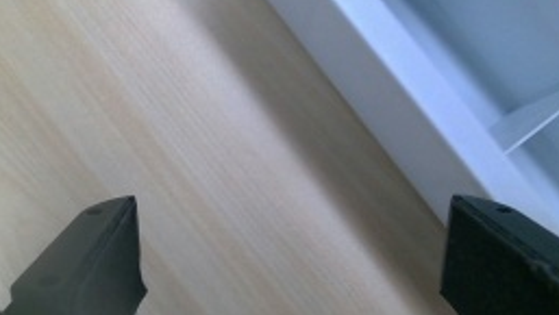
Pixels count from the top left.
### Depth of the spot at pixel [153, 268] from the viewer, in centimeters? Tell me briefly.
Somewhere near 18.9cm.

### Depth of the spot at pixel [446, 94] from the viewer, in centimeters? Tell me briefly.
Somewhere near 12.0cm.

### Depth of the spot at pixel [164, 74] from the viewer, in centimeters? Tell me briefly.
Somewhere near 20.0cm.

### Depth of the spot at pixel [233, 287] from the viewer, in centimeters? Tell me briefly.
Somewhere near 19.0cm.

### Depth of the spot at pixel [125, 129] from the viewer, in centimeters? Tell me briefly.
Somewhere near 19.6cm.

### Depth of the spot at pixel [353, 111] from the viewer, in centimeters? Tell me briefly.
Somewhere near 20.2cm.

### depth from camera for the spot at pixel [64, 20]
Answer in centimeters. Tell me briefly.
Roughly 20.0cm from the viewpoint.

